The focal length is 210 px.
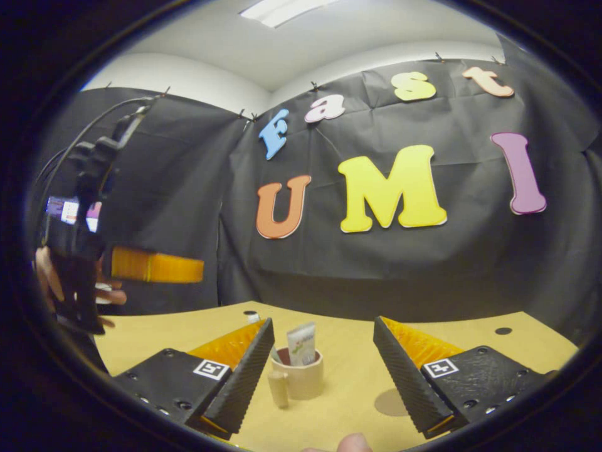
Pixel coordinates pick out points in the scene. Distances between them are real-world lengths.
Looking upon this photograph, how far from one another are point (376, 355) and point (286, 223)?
0.659 m

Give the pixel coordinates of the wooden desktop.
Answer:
(354, 402)

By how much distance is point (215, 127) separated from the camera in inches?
46.19

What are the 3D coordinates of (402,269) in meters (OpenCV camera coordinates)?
(0.298, 0.144, 0.523)

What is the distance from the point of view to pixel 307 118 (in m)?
0.951

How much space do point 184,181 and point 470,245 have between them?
1.358 meters

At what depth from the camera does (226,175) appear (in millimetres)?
1225

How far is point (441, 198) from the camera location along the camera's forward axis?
0.482 metres

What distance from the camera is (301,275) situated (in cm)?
74.4

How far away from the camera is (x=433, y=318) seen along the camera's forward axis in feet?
1.438

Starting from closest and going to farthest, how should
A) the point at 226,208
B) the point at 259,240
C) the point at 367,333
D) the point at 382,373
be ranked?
the point at 382,373 < the point at 367,333 < the point at 259,240 < the point at 226,208

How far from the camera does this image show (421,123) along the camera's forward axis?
0.559m

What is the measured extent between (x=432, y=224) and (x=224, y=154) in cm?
129.4

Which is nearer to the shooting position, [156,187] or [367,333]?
[367,333]

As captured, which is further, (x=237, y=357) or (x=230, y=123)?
(x=230, y=123)

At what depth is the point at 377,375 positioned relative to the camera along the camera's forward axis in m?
0.254

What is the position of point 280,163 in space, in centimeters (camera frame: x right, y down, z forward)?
(-11.2, -36.7, 99.4)

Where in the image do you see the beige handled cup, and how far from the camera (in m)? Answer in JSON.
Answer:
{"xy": [303, 378], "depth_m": 0.216}

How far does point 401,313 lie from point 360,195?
1.561 feet
